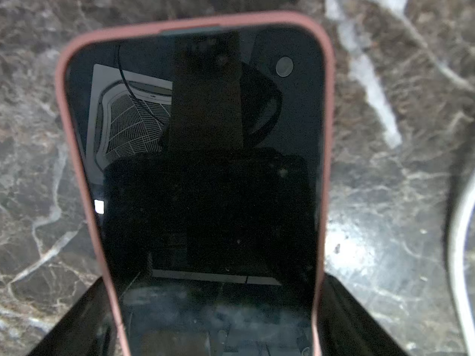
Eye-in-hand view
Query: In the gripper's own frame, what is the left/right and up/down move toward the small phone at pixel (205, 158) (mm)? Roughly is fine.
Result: 4 mm to the left; 46 mm up
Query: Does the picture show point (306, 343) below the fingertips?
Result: yes
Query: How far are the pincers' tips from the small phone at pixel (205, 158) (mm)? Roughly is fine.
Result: ~47 mm
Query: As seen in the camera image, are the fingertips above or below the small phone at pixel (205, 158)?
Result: below
